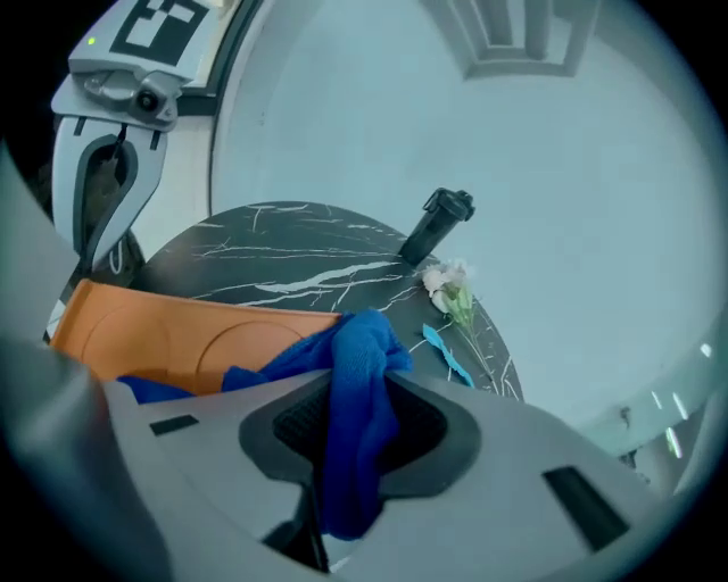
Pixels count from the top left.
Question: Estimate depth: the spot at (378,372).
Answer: 9.8 cm

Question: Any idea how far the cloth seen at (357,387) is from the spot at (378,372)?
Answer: 1.8 cm

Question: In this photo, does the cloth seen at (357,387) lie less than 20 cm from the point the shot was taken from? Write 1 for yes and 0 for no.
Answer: 1

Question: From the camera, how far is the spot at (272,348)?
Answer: 10.9 cm

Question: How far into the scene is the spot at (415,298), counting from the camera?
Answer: 35.6 cm

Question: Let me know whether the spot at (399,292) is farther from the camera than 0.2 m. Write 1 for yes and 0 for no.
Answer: 1

